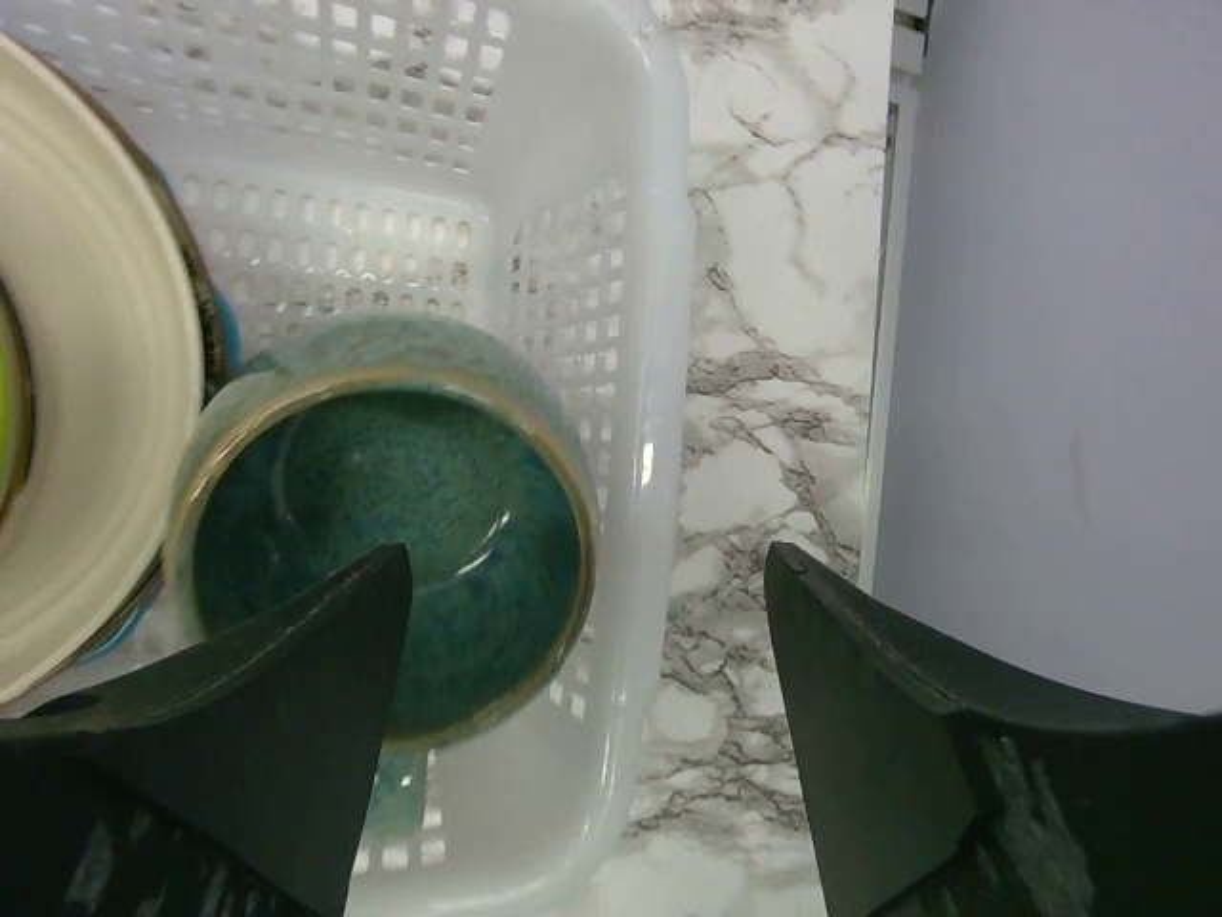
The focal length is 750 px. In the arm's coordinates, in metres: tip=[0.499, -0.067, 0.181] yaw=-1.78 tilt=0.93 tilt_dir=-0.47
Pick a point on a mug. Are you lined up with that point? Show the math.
Mug: pixel (430, 449)
Going straight down, the gripper lands at: (536, 543)
Gap right in the picture ≈ -0.025 m
Gap up in the picture ≈ 0.024 m
Picture right, in the arm's axes = (cos(yaw), sin(yaw)) = (cos(-1.78), sin(-1.78)) = (-0.208, -0.978)
Picture up, in the arm's axes = (-sin(yaw), cos(yaw)) = (0.978, -0.208)
Move = gap right × picture right + gap up × picture up = -0.025 × (-0.208, -0.978) + 0.024 × (0.978, -0.208) = (0.029, 0.019) m
Goal = tip + move = (0.499, -0.067) + (0.029, 0.019) = (0.528, -0.048) m
Length of the move = √(0.029² + 0.019²) = 0.035 m
Lined up (within 0.02 m)? 0.035 ≥ 0.02, so no
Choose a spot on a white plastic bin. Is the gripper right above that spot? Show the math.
White plastic bin: pixel (472, 161)
Going straight down, the gripper lands at: (536, 543)
Gap right in the picture ≈ -0.004 m
Gap up in the picture ≈ 0.132 m
Picture right, in the arm's axes = (cos(yaw), sin(yaw)) = (cos(-1.78), sin(-1.78)) = (-0.208, -0.978)
Picture up, in the arm's axes = (-sin(yaw), cos(yaw)) = (0.978, -0.208)
Move = gap right × picture right + gap up × picture up = -0.004 × (-0.208, -0.978) + 0.132 × (0.978, -0.208) = (0.130, -0.024) m
Goal = tip + move = (0.499, -0.067) + (0.130, -0.024) = (0.629, -0.091) m
Length of the move = √(0.130² + (-0.024)²) = 0.132 m
Lined up (within 0.02 m)? 0.132 ≥ 0.02, so no
